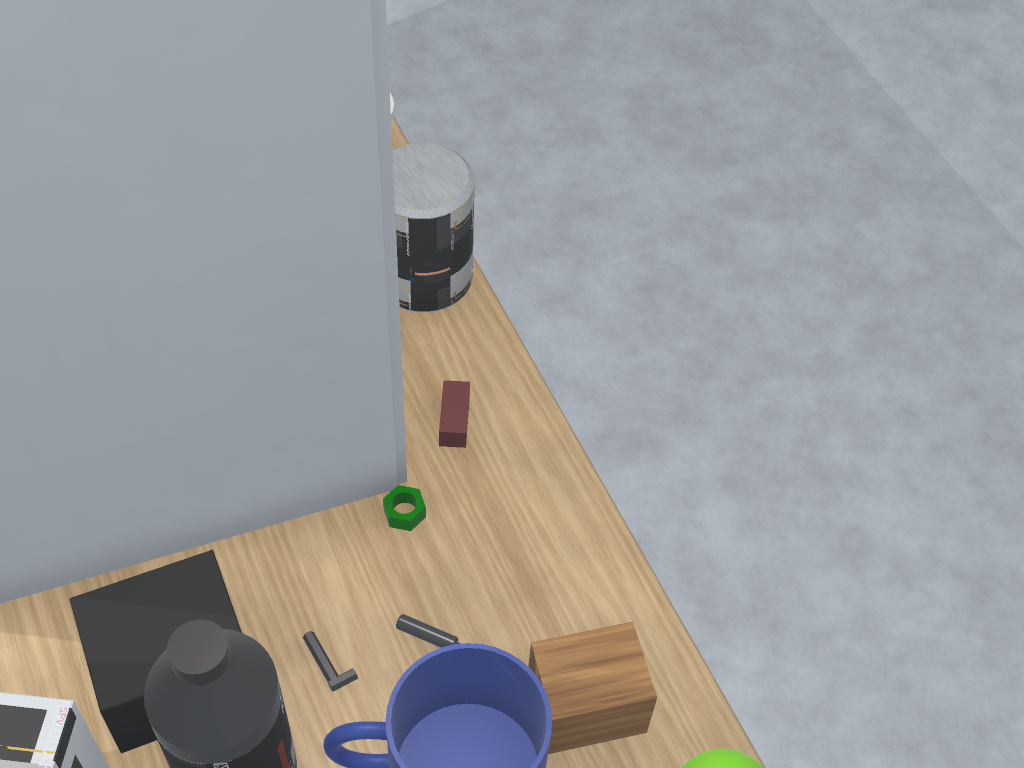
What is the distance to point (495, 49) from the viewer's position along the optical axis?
2.13 meters

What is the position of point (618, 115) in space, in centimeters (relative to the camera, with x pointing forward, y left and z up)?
(205.1, -15.8, 39.9)

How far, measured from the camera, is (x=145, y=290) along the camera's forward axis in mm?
709

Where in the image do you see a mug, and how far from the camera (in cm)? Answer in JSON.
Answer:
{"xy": [456, 715], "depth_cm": 84.6}

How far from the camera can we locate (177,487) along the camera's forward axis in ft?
2.80

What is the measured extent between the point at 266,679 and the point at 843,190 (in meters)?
1.45

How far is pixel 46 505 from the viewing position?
0.82 m

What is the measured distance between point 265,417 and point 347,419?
0.182 ft

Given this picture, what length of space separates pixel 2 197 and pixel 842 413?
1293 millimetres

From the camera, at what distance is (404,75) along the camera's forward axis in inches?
82.13

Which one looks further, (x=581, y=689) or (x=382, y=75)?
(x=581, y=689)

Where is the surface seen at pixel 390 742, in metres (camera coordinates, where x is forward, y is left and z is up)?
(0.753, 0.066, -0.195)

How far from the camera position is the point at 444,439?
3.152 feet

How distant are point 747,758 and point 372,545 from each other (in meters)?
0.28

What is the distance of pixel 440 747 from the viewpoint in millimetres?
834

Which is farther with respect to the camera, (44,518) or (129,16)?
(44,518)

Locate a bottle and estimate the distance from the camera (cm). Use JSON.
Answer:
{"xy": [218, 701], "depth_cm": 70.3}

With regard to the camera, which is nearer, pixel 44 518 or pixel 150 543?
pixel 44 518

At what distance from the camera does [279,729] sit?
75.3cm
